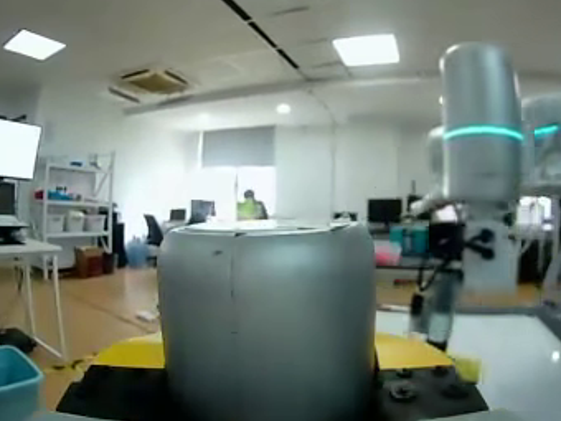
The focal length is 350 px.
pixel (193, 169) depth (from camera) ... 18.7 ft
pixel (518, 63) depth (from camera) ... 9.7 ft
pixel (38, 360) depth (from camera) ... 5.4 ft
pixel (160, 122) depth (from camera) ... 18.1 ft
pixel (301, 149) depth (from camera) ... 16.8 ft
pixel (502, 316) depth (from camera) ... 2.3 ft
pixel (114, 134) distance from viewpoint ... 15.9 ft
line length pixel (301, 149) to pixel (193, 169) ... 6.1 ft
